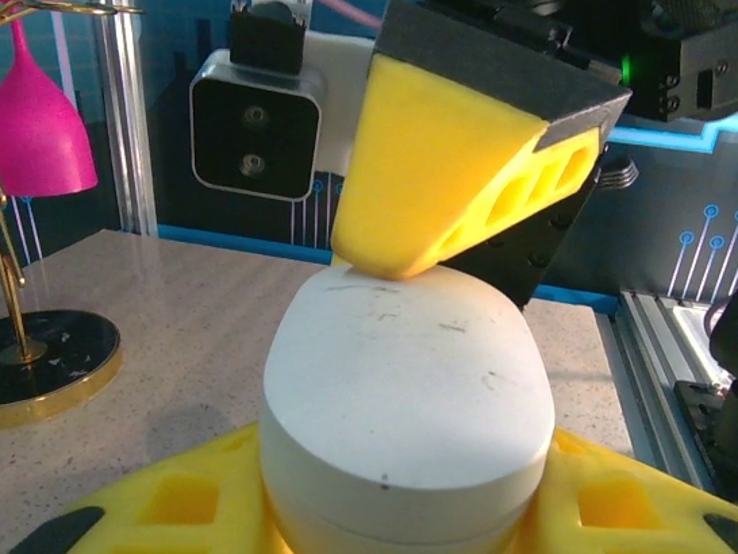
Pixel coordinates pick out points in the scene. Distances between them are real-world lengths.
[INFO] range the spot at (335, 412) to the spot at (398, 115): 5.3 centimeters
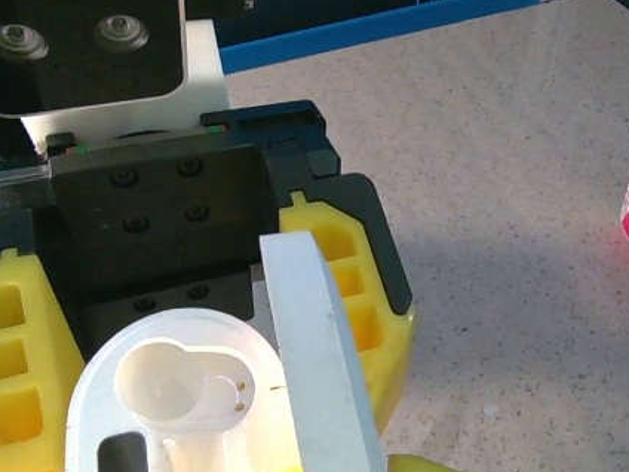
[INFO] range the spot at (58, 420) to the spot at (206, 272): 7.1 centimeters
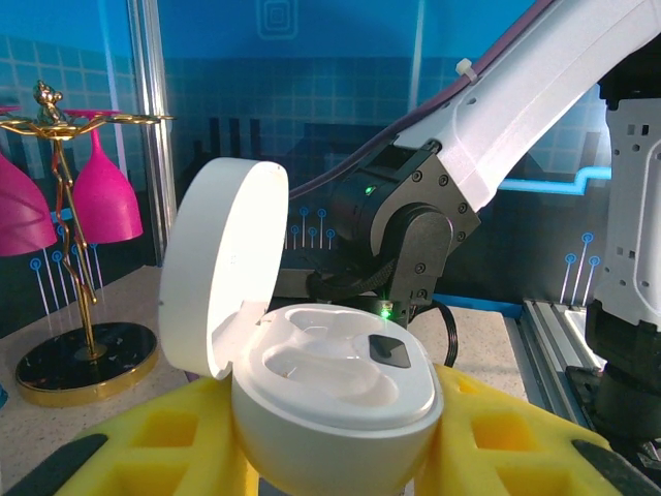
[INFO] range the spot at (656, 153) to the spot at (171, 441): 37.2 centimeters
